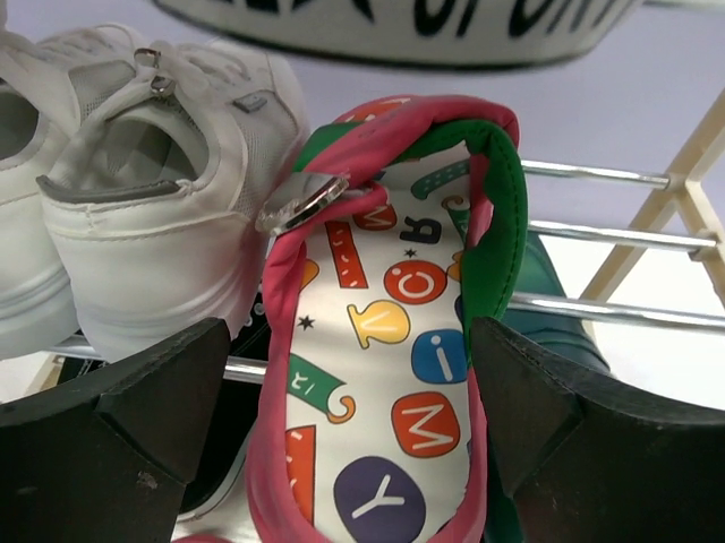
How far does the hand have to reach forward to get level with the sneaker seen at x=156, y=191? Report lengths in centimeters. Approx. 3.2 centimeters
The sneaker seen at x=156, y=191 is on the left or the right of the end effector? Left
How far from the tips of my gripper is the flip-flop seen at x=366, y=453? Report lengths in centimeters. Approx. 4.1 centimeters
